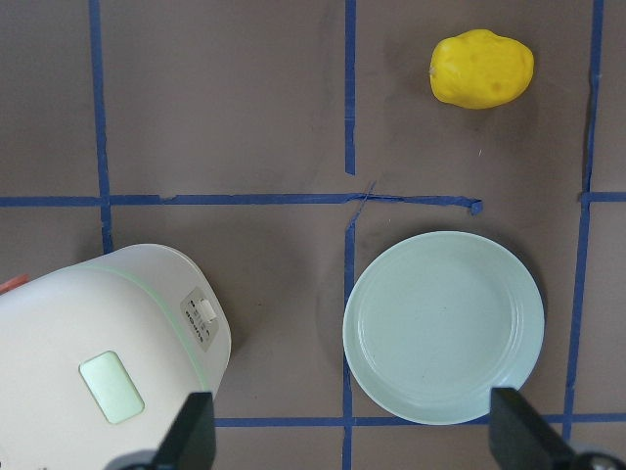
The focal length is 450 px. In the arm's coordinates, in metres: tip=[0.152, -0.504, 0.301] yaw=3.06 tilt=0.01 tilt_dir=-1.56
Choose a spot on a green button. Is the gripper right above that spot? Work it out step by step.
Green button: pixel (108, 379)
Where the gripper would land: (328, 268)
Gap right in the picture ≈ -0.143 m
Gap up in the picture ≈ -0.039 m
Picture right, in the arm's axes = (cos(yaw), sin(yaw)) = (cos(3.06), sin(3.06)) = (-0.997, 0.082)
Picture up, in the arm's axes = (-sin(yaw), cos(yaw)) = (-0.082, -0.997)
Move = gap right × picture right + gap up × picture up = -0.143 × (-0.997, 0.082) + (-0.039) × (-0.082, -0.997) = (0.146, 0.027) m
Goal = tip + move = (0.152, -0.504) + (0.146, 0.027) = (0.298, -0.477) m
Distance to move = √(0.146² + 0.027²) = 0.148 m
Lined up (within 0.02 m)? 0.148 ≥ 0.02, so no
